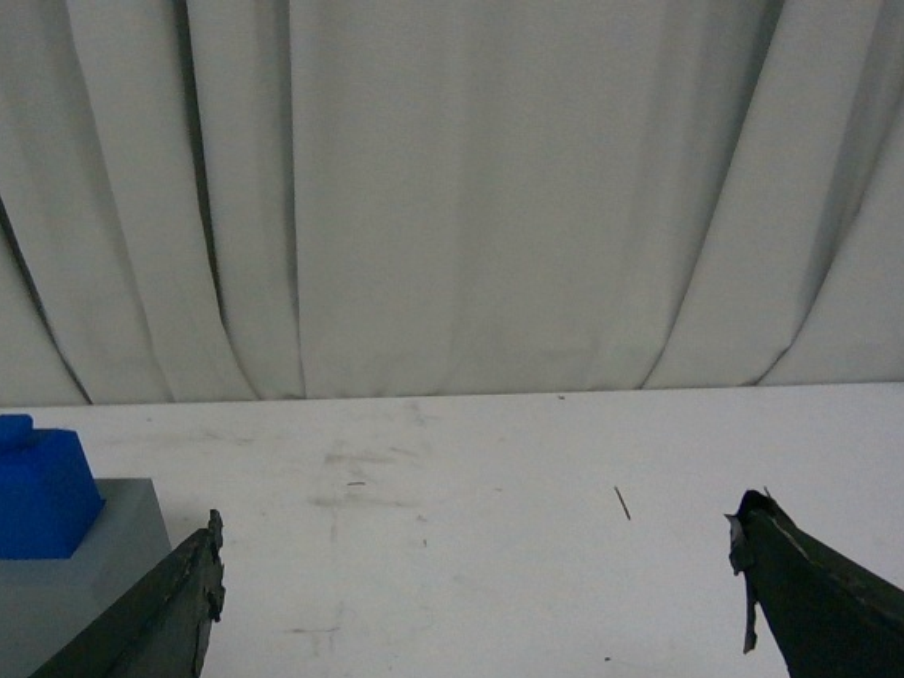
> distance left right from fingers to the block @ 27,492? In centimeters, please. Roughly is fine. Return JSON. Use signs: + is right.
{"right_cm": -19}
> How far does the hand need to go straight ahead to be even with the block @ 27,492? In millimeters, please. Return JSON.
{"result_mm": 168}
